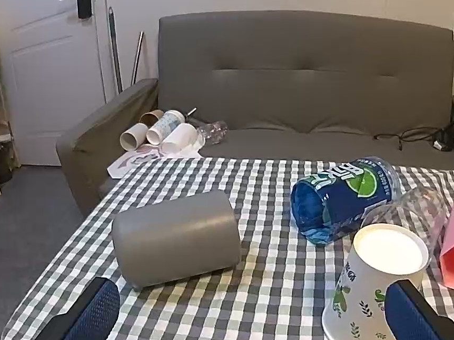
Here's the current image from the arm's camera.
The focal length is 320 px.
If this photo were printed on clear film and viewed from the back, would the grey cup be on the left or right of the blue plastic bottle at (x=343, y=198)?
right
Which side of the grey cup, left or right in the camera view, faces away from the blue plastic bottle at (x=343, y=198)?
left
